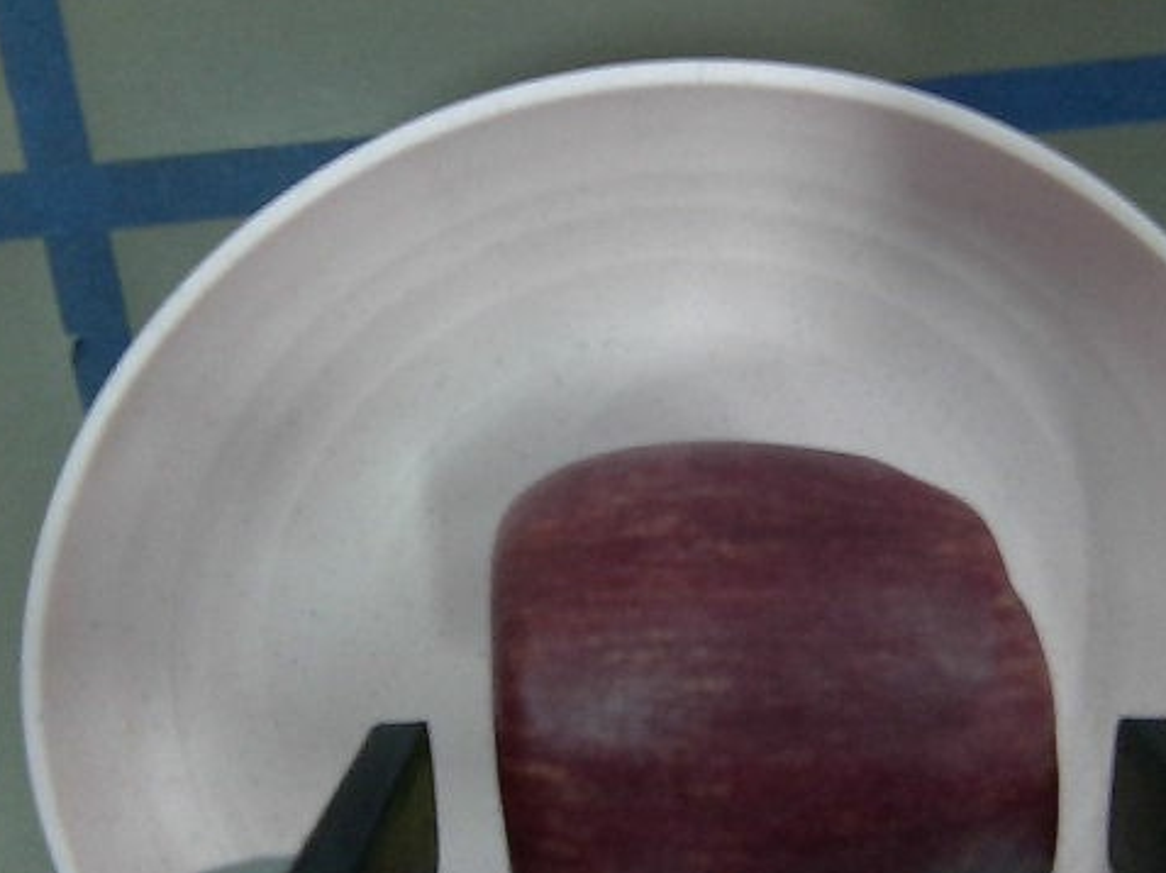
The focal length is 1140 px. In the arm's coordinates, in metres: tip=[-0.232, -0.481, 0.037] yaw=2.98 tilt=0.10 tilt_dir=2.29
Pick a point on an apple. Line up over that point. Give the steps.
Apple: pixel (779, 762)
Where the gripper would land: (770, 752)
Error right in the picture ≈ -0.003 m
Error up in the picture ≈ 0.021 m
Picture right, in the arm's axes = (cos(yaw), sin(yaw)) = (cos(2.98), sin(2.98)) = (-0.987, 0.161)
Picture up, in the arm's axes = (-sin(yaw), cos(yaw)) = (-0.161, -0.987)
Move = error right × picture right + error up × picture up = -0.003 × (-0.987, 0.161) + 0.021 × (-0.161, -0.987) = (0.000, -0.021) m
Target = tip + move = (-0.232, -0.481) + (0.000, -0.021) = (-0.232, -0.502) m
Distance to move = √(0.000² + (-0.021)²) = 0.021 m
Lined up before the move (within 0.02 m)? 0.021 ≥ 0.02, so no
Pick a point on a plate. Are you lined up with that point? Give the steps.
Plate: pixel (584, 262)
Where the gripper would land: (770, 752)
Error right in the picture ≈ -0.024 m
Error up in the picture ≈ 0.066 m
Picture right, in the arm's axes = (cos(yaw), sin(yaw)) = (cos(2.98), sin(2.98)) = (-0.987, 0.161)
Picture up, in the arm's axes = (-sin(yaw), cos(yaw)) = (-0.161, -0.987)
Move = error right × picture right + error up × picture up = -0.024 × (-0.987, 0.161) + 0.066 × (-0.161, -0.987) = (0.013, -0.069) m
Target = tip + move = (-0.232, -0.481) + (0.013, -0.069) = (-0.219, -0.550) m
Distance to move = √(0.013² + (-0.069)²) = 0.070 m
Lined up (within 0.02 m)? 0.070 ≥ 0.02, so no
